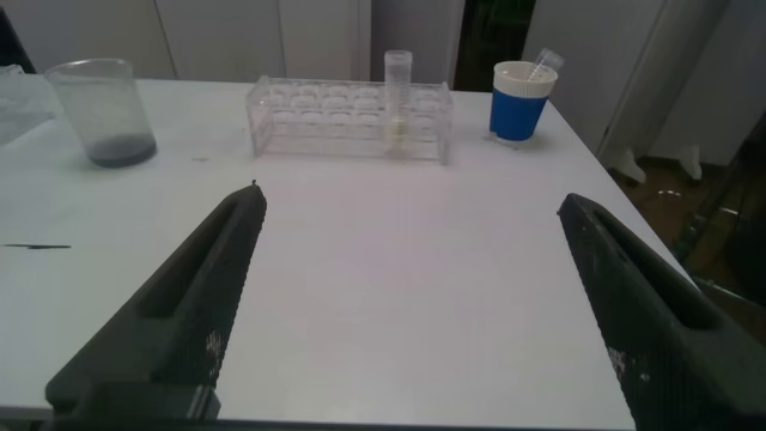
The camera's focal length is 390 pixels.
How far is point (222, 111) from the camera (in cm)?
57.6
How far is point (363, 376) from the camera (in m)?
0.264
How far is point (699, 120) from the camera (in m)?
1.702
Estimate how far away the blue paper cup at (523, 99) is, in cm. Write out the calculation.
True span ~ 10.3 cm
Edges: (520, 140), (526, 62)
Span in the image = sqrt((526 - 520)**2 + (140 - 62)**2) = 78 px
Distance from the camera = focal length * true span / span in the image = 390 * 10.3 / 78 = 51.5 cm
